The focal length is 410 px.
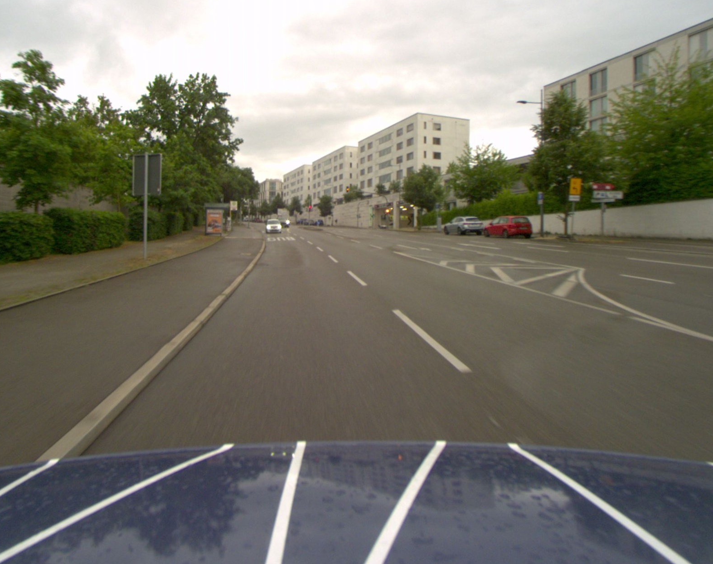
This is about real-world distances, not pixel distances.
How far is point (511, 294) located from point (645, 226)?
23137 mm

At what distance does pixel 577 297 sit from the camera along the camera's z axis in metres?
9.45

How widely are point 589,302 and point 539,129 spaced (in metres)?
20.8

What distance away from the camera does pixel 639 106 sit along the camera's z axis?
2859 cm

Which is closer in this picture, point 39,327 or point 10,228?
point 39,327

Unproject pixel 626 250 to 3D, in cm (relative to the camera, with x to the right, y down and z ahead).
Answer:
(1191, -156, 2040)

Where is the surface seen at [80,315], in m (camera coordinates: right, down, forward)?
(-4.92, 0.60, 6.84)

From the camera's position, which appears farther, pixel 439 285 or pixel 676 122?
pixel 676 122

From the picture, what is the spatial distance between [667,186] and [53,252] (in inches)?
1264

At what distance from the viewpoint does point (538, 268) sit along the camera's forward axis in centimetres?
1461

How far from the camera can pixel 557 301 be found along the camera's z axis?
8.97 meters

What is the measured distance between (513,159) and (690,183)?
31659 mm

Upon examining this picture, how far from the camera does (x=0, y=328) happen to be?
571 centimetres

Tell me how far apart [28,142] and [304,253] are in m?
13.9

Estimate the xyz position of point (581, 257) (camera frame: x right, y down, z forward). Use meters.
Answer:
(8.67, -1.08, 17.62)

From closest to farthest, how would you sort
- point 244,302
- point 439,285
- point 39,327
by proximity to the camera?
point 39,327 → point 244,302 → point 439,285

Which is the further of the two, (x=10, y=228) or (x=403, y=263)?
(x=403, y=263)

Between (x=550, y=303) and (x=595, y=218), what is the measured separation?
26.1 metres

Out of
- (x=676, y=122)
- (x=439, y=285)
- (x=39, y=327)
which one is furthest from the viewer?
(x=676, y=122)

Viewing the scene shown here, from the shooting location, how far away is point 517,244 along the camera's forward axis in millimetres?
25926

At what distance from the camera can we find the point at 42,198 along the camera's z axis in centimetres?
1352

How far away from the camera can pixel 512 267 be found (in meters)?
14.9

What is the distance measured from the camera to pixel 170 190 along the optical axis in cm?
2669
